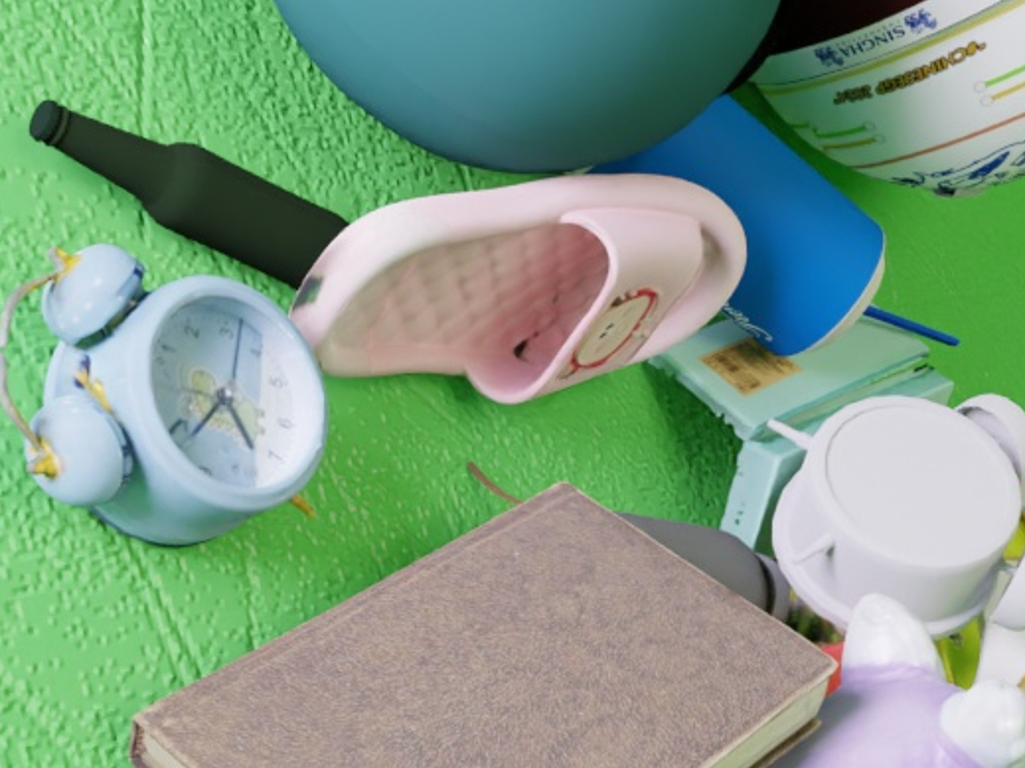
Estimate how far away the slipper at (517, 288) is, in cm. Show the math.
Edge pixels: (290, 320), (746, 251)
Real size parallel to the image plane: about 18.5 cm
Size in the image = sqrt((746 - 290)^2 + (320 - 251)^2) = 461 px
Focal length: about 1810 px
Distance from the camera = focal length * real size / size in the image = 1810 * 18.5 / 461 = 72.6 cm
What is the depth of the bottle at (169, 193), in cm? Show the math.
Edge pixels: (33, 112), (320, 254)
Real size parallel to the image plane: about 11.5 cm
Size in the image = sqrt((320 - 33)^2 + (254 - 112)^2) = 320 px
Distance from the camera = focal length * real size / size in the image = 1810 * 11.5 / 320 = 65.0 cm
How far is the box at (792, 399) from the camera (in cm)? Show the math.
Edge pixels: (717, 525), (930, 364)
Real size parallel to the image plane: about 13.6 cm
Size in the image = sqrt((930 - 717)^2 + (525 - 364)^2) = 267 px
Distance from the camera = focal length * real size / size in the image = 1810 * 13.6 / 267 = 92.2 cm
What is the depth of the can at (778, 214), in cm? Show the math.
Edge pixels: (677, 132), (851, 323)
Real size parallel to the image plane: about 12.0 cm
Size in the image = sqrt((851 - 677)^2 + (323 - 132)^2) = 258 px
Distance from the camera = focal length * real size / size in the image = 1810 * 12.0 / 258 = 84.2 cm
